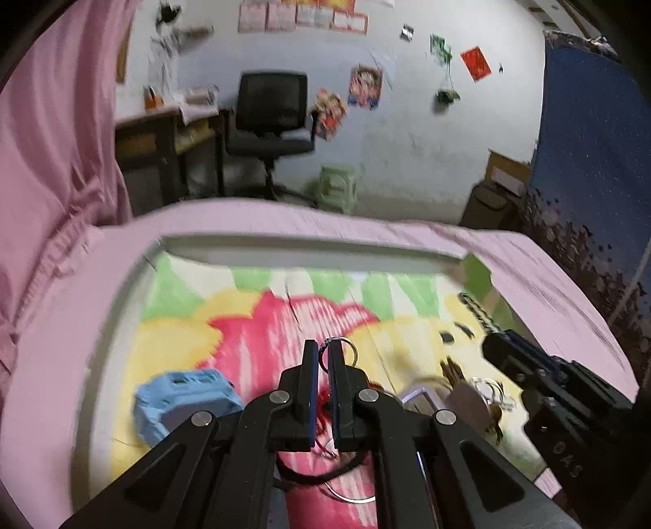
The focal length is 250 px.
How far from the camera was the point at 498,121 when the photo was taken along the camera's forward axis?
167.7 centimetres

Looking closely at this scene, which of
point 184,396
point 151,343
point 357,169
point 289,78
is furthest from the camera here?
point 357,169

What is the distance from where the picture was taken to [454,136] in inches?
69.87

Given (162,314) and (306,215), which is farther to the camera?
(306,215)

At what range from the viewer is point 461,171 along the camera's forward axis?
2.014 m

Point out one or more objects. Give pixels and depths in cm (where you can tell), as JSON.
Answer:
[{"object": "tray", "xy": [122, 309], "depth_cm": 13.1}, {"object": "trinkets", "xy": [468, 391], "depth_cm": 11.1}, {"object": "black cord", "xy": [326, 477]}, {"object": "ring", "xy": [346, 351]}]

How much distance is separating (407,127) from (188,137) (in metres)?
1.708

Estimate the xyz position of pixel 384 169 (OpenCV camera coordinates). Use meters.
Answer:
(0.533, -0.961, 1.913)

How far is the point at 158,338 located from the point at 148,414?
0.298 feet

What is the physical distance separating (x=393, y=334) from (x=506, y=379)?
12.3 cm

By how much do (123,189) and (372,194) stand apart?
6.170 ft

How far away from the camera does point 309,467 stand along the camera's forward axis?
0.106 meters

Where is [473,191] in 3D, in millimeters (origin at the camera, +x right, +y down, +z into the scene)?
(893, -543, 1204)

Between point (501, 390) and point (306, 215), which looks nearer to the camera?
point (501, 390)

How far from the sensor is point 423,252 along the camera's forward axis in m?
0.271

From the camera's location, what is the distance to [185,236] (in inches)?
7.92

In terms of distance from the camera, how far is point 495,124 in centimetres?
170.1

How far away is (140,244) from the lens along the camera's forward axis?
0.789 feet
